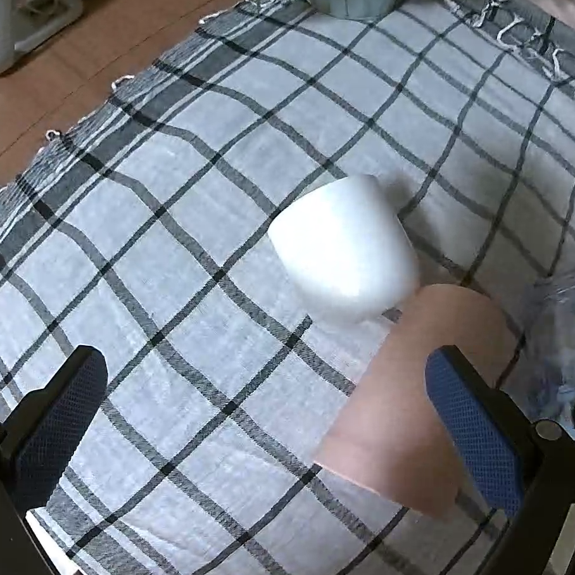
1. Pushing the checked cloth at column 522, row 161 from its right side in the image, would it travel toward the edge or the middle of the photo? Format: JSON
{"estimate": "the middle"}
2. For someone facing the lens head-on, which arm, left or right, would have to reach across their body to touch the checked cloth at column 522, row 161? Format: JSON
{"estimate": "right"}
